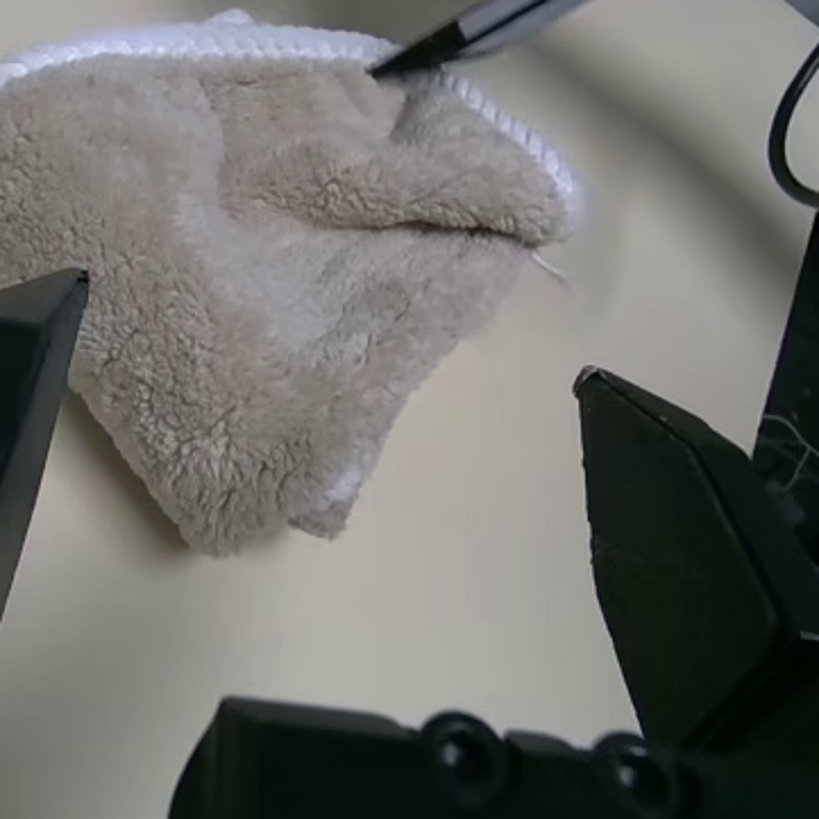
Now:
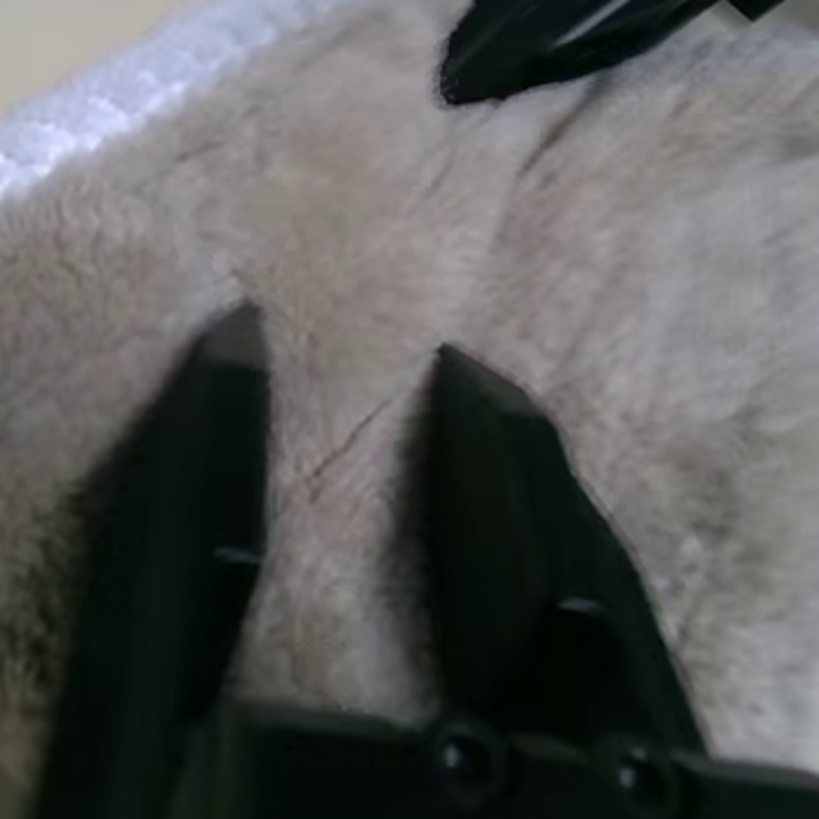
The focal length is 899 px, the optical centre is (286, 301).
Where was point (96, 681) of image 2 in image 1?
on the gripper
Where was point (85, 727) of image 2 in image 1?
on the gripper
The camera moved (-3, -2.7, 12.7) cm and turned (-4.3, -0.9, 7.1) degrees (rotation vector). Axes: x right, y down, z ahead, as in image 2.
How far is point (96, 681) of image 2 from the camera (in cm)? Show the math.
Same point in image 1: it moves with the camera, so can't triangulate
Estimated depth ≈ 7.0 cm
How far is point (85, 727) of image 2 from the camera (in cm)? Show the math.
Same point in image 1: it moves with the camera, so can't triangulate
Estimated depth ≈ 6.6 cm
